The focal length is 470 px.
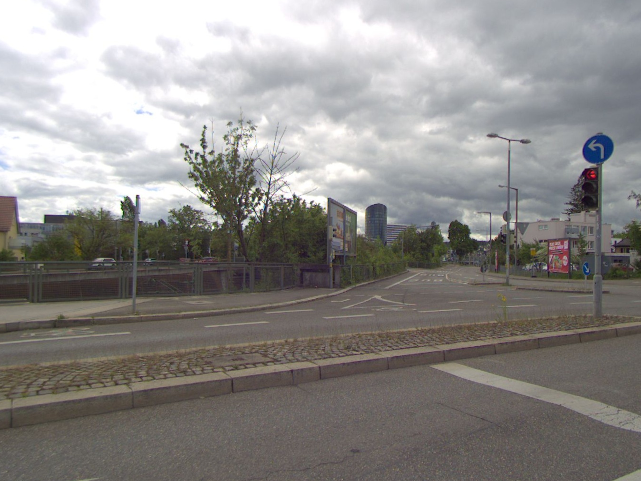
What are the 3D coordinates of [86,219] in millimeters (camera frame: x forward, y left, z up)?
(75232, 38369, 3292)

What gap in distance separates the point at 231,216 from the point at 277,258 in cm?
400

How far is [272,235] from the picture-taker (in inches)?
813

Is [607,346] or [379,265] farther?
[379,265]

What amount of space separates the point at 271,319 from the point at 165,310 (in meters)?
2.90

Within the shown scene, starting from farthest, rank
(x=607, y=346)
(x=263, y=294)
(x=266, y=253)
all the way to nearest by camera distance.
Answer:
1. (x=266, y=253)
2. (x=263, y=294)
3. (x=607, y=346)

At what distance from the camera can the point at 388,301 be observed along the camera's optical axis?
1485 centimetres

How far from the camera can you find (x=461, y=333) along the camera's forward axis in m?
7.40

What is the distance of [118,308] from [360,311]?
6086mm

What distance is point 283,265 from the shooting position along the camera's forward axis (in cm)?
2073

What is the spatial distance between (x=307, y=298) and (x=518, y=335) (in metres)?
8.78

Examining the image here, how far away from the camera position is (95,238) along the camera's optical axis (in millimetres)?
74948

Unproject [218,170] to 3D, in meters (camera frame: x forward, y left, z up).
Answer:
(16.44, 3.59, 2.37)

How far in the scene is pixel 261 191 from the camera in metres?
18.1

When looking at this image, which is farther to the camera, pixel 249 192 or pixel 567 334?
pixel 249 192

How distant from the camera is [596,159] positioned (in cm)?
1005

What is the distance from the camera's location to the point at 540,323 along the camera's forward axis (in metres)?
8.55

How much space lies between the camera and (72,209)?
73832 millimetres

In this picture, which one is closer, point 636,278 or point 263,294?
point 263,294

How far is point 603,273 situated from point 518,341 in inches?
1310

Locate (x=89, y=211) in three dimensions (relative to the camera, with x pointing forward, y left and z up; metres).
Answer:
(75.90, 38.10, 4.59)

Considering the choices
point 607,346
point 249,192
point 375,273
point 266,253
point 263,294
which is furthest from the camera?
point 375,273

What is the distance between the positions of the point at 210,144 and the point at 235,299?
603 cm
